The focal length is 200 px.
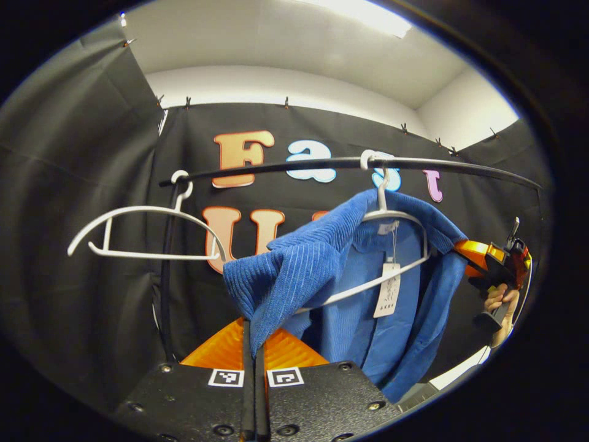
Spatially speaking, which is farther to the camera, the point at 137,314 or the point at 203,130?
the point at 203,130

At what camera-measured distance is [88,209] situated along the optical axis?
1.102 feet

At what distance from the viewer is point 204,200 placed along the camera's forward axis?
2.411 ft

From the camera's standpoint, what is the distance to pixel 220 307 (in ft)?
2.298

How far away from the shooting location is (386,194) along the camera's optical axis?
0.242 metres

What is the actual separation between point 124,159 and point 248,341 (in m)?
0.833

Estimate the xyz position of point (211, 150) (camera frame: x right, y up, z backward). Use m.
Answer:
(-0.379, 0.389, -0.815)

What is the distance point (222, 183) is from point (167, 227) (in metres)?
0.496

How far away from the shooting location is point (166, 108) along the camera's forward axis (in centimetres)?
84.7

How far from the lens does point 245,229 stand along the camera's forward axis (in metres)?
0.736

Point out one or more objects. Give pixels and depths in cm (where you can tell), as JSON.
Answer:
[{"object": "blue ribbed sweater", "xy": [335, 269], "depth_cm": 14.0}, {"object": "black upright post", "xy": [165, 276], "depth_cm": 28.6}, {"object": "paper tag", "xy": [389, 288]}, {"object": "black rail", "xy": [342, 162], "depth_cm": 26.5}, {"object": "empty white hanger", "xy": [138, 233]}]

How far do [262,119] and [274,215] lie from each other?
2.023 ft

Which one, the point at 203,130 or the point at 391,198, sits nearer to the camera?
the point at 391,198

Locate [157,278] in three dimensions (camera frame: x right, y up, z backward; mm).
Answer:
(-535, -268, -615)

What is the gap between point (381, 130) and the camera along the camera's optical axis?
0.960m

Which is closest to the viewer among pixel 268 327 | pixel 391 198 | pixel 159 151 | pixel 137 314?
pixel 268 327

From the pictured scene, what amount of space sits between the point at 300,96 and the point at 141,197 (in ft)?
3.723

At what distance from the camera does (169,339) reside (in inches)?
10.09
